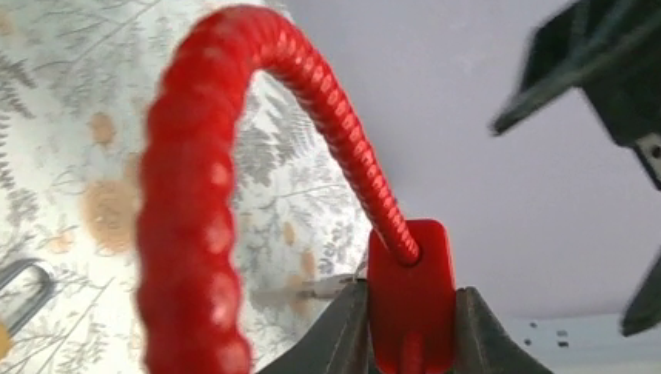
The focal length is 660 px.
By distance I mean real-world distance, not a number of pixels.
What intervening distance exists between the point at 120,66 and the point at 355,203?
359 millimetres

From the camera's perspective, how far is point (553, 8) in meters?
0.71

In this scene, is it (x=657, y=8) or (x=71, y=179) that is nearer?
(x=657, y=8)

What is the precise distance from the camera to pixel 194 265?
51 mm

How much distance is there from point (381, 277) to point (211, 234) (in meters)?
0.09

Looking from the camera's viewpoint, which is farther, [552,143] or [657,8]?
[552,143]

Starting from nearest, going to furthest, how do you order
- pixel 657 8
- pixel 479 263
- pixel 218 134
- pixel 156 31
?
pixel 218 134, pixel 657 8, pixel 156 31, pixel 479 263

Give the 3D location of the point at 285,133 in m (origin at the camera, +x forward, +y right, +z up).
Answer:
(0.654, -0.041, 0.052)

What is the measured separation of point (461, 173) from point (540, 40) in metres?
0.61

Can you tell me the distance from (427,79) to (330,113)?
0.72m

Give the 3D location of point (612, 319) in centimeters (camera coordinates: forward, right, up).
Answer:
(52.4, 23.6, -11.1)

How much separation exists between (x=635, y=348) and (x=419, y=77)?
0.42m

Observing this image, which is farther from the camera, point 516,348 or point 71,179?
point 71,179

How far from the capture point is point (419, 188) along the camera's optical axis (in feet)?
2.86

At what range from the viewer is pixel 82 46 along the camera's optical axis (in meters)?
0.44

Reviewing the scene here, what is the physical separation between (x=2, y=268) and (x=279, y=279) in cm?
26.2

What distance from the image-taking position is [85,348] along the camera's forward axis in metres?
0.38

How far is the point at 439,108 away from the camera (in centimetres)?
80.7

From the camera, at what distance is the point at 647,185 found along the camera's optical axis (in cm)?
78.4

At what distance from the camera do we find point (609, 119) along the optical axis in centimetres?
25.3

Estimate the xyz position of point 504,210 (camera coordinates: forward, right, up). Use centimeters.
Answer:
(85.6, 23.1, -3.1)

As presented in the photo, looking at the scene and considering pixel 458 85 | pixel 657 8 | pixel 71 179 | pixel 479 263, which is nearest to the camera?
pixel 657 8

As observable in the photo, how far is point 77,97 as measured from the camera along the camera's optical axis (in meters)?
0.42
